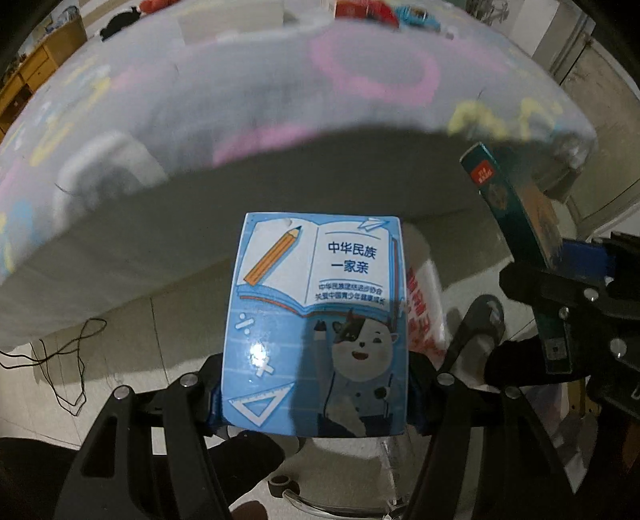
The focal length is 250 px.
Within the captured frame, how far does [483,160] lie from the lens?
0.265ft

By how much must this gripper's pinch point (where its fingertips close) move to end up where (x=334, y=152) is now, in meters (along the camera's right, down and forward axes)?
(0.010, -0.103, 0.001)

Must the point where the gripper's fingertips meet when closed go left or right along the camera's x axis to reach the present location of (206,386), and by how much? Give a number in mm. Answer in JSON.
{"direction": "left", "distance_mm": 38}

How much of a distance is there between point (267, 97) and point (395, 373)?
0.142m

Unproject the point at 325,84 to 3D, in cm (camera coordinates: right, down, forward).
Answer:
(0.5, -10.5, 11.1)

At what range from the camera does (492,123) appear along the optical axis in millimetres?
137

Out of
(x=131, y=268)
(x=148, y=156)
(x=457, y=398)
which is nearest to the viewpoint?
(x=457, y=398)

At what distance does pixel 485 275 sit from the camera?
0.563 metres

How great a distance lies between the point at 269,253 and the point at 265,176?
0.073 m

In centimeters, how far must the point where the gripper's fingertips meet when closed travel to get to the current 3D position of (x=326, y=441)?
45.3

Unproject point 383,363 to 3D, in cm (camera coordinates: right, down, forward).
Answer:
(2.1, 3.0, 7.3)

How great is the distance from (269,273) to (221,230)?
0.439 ft

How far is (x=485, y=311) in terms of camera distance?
0.493 meters

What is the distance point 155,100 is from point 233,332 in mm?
143

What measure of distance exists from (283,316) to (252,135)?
0.095m

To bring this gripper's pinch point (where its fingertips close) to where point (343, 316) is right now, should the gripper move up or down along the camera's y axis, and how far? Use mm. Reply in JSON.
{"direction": "up", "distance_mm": 19}

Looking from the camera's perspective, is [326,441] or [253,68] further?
[326,441]

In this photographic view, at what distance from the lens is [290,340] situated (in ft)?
0.249

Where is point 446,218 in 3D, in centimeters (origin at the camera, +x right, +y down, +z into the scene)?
(35.2, -13.8, 59.7)

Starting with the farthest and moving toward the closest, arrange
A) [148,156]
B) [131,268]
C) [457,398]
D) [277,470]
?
[277,470], [131,268], [148,156], [457,398]

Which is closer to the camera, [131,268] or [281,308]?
[281,308]

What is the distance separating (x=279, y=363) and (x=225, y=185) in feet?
0.368

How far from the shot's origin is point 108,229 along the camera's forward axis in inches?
4.89

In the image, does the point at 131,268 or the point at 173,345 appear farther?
the point at 173,345

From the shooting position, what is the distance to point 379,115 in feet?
0.376

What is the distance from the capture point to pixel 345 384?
70 mm

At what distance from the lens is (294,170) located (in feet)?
0.458
